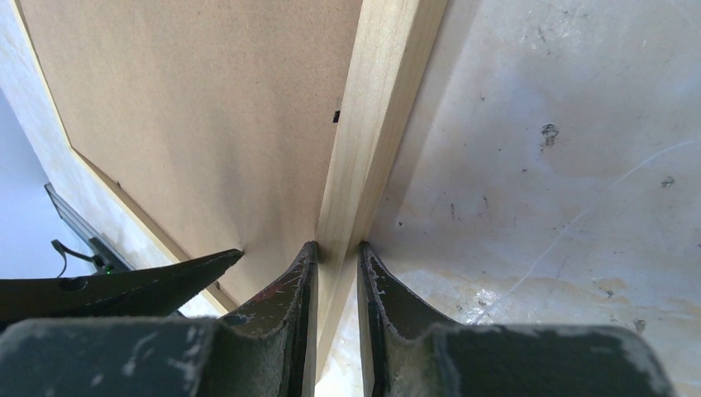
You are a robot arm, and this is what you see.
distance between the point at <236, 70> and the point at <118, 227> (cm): 38.0
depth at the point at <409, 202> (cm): 12.5
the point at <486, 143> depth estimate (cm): 9.9
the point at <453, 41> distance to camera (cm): 9.3
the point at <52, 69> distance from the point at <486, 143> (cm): 35.5
